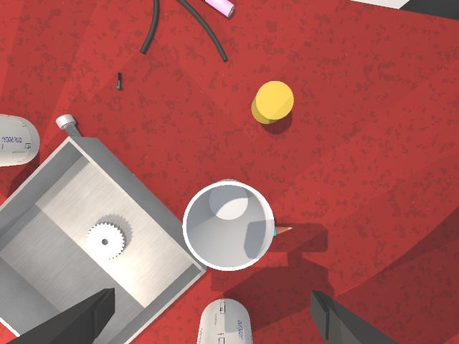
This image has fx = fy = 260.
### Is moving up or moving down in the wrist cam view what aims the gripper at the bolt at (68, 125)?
up

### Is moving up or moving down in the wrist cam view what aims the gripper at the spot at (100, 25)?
up

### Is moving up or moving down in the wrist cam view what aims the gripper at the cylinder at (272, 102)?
up

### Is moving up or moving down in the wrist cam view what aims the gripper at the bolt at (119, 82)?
up

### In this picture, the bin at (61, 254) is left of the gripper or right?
left

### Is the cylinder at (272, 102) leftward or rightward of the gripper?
right

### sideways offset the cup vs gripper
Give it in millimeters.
right: 8 millimeters

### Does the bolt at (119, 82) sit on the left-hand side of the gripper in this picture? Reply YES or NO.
YES

